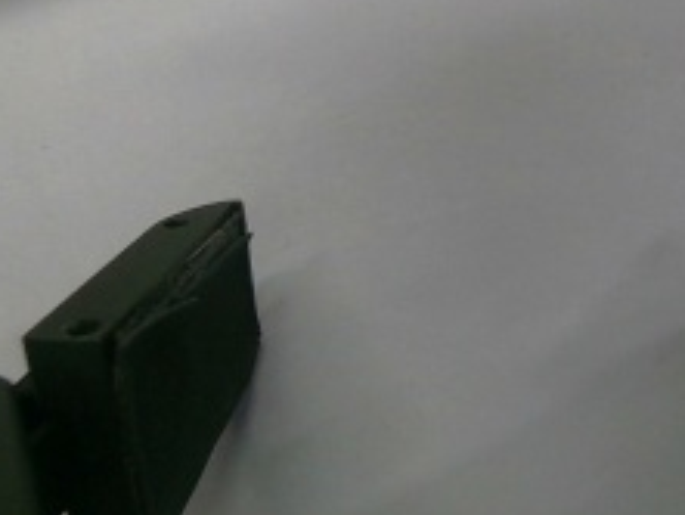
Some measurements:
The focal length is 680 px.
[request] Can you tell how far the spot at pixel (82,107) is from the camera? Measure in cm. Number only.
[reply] 13.6
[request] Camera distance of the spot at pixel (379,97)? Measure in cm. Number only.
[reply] 12.7
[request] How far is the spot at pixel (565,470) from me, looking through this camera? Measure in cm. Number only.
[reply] 9.4
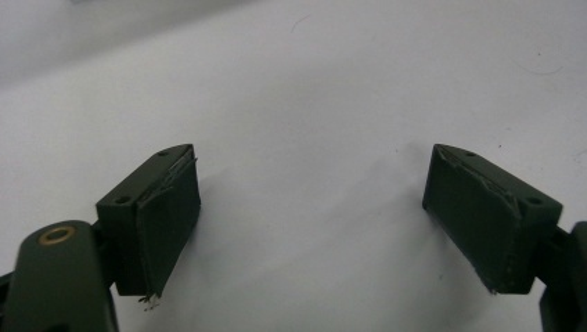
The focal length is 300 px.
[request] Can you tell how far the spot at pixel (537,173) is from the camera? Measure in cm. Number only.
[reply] 11.2
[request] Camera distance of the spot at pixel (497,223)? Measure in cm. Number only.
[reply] 6.8
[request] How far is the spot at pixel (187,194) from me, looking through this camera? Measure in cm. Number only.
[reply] 8.7
